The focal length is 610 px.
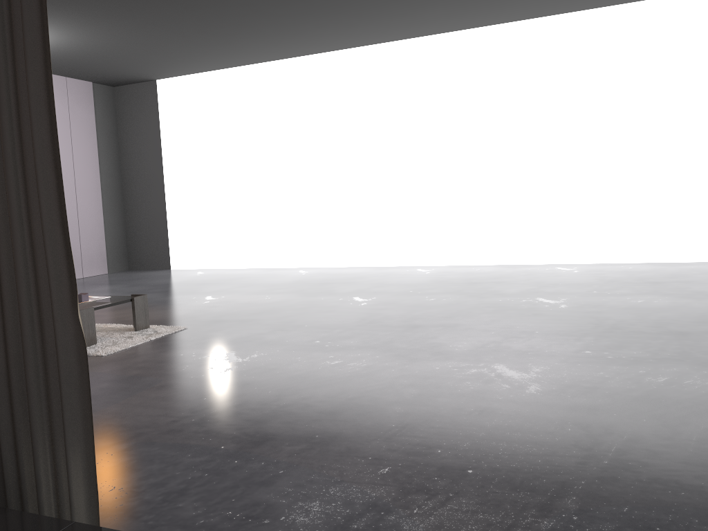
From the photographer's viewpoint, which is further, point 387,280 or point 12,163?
point 387,280

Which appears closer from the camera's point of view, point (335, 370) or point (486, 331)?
point (335, 370)

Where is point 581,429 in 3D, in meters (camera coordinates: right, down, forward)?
(0.88, 0.75, 2.36)

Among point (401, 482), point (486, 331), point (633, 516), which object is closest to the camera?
point (633, 516)

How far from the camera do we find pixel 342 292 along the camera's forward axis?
623cm

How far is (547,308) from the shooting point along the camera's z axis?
477 centimetres

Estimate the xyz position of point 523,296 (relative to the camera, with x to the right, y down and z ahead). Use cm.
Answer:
(149, 54, 539)

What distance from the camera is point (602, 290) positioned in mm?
5472

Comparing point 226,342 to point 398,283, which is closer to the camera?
point 226,342

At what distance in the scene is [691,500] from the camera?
1784 millimetres

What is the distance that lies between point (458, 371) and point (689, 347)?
1.34m

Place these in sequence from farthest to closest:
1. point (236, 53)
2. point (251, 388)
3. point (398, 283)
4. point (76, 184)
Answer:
point (76, 184) > point (236, 53) > point (398, 283) > point (251, 388)

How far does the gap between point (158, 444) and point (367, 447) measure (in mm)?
847

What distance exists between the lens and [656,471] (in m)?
1.98

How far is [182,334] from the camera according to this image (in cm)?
459

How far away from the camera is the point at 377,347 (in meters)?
3.85

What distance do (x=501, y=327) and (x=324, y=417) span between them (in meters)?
1.93

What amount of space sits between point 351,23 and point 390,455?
597 cm

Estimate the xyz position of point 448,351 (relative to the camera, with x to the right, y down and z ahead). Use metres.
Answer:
(0.56, 0.69, 3.64)

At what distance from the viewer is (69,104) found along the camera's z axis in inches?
358

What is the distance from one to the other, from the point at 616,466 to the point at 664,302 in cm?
312

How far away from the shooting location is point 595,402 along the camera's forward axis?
104 inches

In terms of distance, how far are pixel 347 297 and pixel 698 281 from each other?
3240 mm
